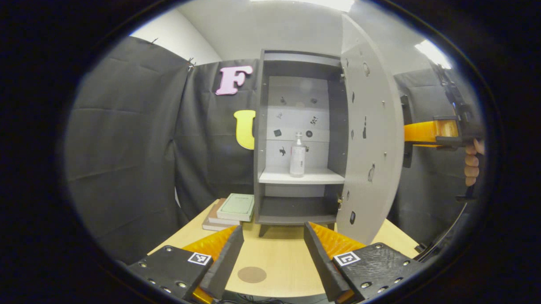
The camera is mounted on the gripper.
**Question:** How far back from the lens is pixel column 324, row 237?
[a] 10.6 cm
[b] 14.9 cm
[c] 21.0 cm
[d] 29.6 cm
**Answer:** [a] 10.6 cm

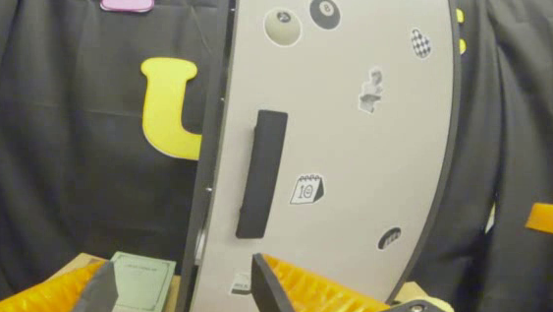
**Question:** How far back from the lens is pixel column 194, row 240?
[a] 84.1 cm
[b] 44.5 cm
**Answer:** [b] 44.5 cm

